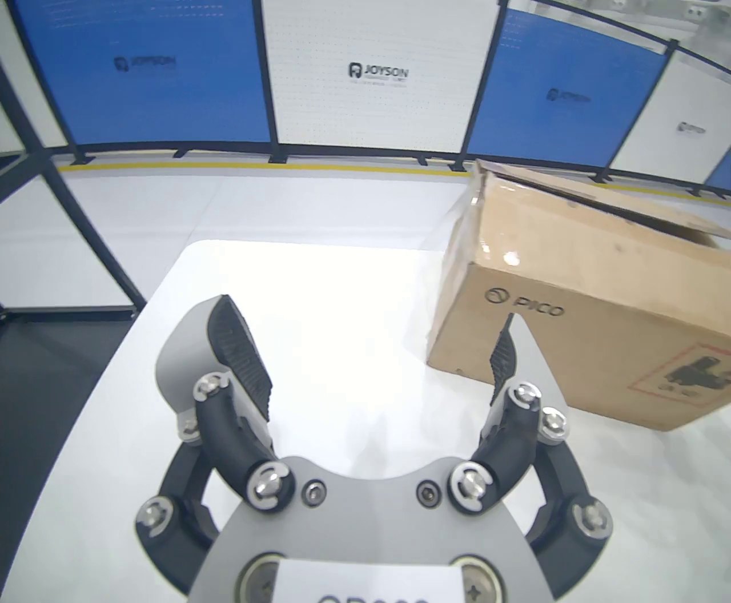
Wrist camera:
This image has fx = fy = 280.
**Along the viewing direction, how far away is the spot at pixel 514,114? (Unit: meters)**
Its depth is about 2.07 meters.

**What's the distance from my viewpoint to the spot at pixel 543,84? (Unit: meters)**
That's 1.92 meters.

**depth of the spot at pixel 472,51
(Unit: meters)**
Roughly 1.75 meters from the viewpoint.

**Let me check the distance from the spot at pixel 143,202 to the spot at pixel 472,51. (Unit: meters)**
I get 2.34 meters.

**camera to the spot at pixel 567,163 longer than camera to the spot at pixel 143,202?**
Yes.

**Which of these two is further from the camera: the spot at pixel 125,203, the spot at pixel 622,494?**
It's the spot at pixel 125,203.

